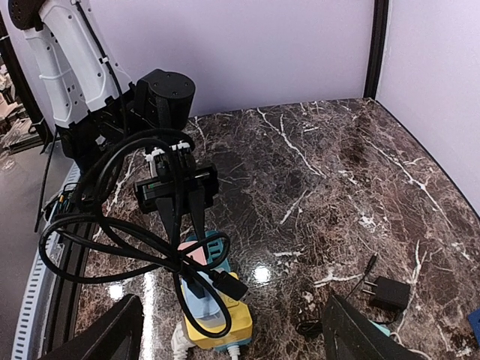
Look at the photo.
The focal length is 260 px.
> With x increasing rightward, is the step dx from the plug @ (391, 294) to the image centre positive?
No
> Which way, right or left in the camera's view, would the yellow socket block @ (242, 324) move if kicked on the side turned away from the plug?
Right
